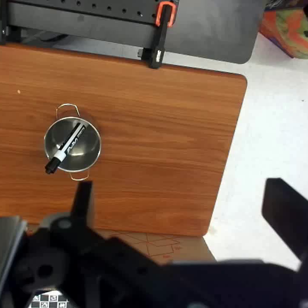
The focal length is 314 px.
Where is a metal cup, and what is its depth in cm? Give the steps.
Location: (86, 150)
Opposite edges: (48, 128), (99, 155)
Size in pixels = sqrt((99 - 48)**2 + (155 - 128)**2) = 58 px
Actual size ~ 9.8 cm
Distance from the camera = focal length * actual size / size in pixels = 314 * 9.8 / 58 = 53.1 cm
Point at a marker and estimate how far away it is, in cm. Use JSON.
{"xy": [68, 145], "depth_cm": 49.6}
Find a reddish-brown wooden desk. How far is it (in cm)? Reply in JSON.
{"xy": [159, 140], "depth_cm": 59.1}
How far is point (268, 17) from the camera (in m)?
1.039
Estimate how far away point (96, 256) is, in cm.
9.0
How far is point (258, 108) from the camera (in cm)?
133.6
